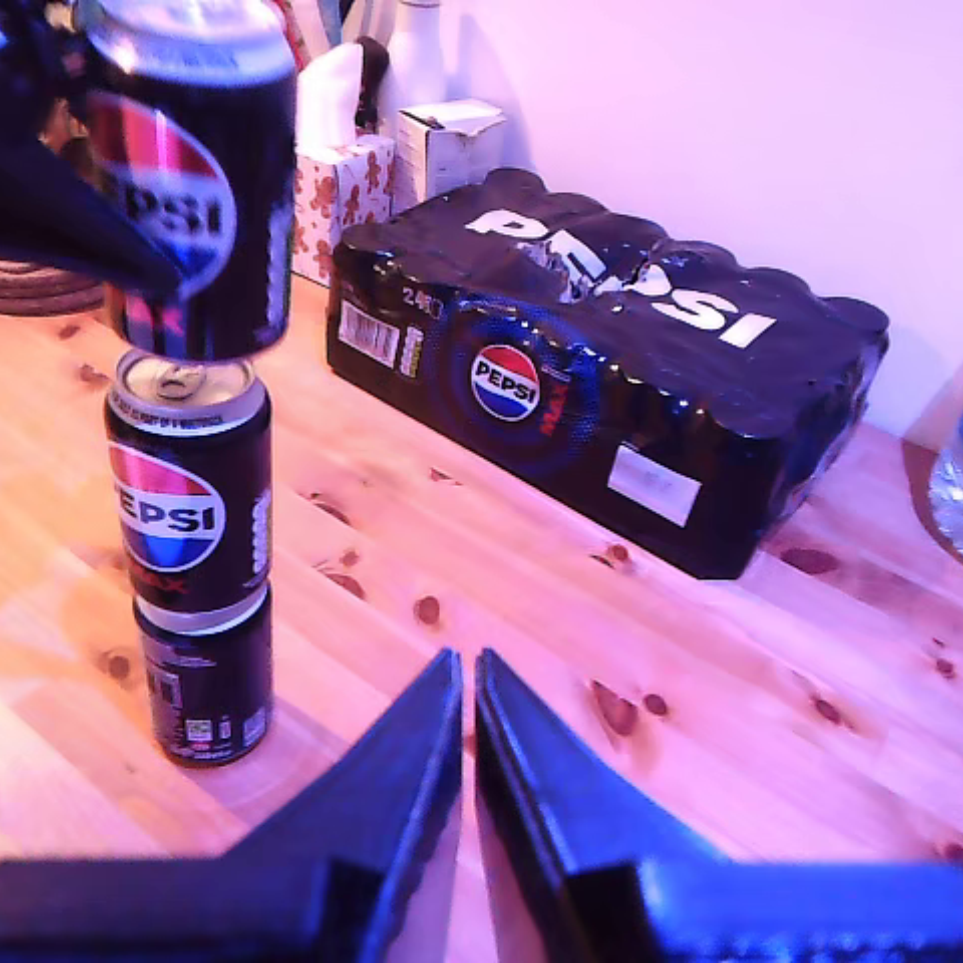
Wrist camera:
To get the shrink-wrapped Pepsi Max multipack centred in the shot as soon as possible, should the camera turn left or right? Right
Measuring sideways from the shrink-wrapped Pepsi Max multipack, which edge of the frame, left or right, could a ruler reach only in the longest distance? Left
